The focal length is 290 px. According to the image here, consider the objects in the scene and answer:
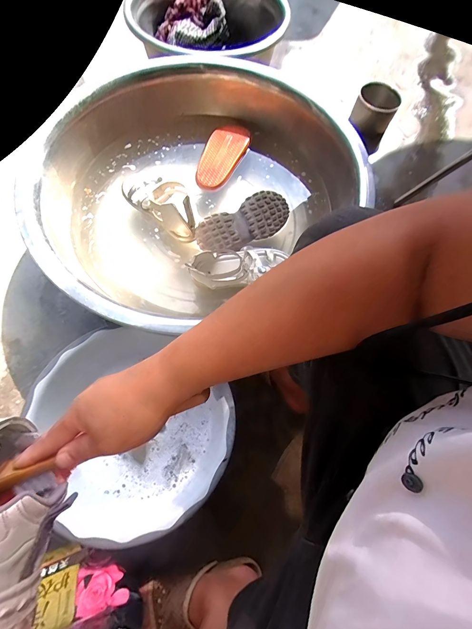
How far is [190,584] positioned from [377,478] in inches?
18.77

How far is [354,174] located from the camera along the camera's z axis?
0.662 metres

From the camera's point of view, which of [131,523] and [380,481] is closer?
[380,481]

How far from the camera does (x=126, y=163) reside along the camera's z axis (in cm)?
77.3

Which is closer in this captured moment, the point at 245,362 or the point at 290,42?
the point at 245,362

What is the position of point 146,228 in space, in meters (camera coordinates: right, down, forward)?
(-0.220, -0.213, 0.725)

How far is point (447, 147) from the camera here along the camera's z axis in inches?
36.67

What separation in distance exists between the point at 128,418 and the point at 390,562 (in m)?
0.185

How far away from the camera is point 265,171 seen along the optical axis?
31.06 inches

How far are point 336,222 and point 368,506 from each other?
9.37 inches

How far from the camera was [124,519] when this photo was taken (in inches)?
20.89

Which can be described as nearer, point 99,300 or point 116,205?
point 99,300

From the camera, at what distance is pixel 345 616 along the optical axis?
0.163 meters

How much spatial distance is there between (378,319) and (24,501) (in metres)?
0.284

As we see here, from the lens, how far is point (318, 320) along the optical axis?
207 mm

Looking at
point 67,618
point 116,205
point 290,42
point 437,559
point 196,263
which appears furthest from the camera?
point 290,42

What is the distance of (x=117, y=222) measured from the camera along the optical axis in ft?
2.393

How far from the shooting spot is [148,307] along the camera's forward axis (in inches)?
25.53

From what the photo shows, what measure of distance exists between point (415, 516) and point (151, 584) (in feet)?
1.773

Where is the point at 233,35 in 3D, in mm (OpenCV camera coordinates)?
(-7, -975, 1028)

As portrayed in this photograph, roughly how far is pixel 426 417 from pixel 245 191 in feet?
2.359

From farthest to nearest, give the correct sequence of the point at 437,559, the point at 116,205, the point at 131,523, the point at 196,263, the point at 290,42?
the point at 290,42 → the point at 116,205 → the point at 196,263 → the point at 131,523 → the point at 437,559

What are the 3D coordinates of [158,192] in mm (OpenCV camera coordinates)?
(-170, -269, 647)
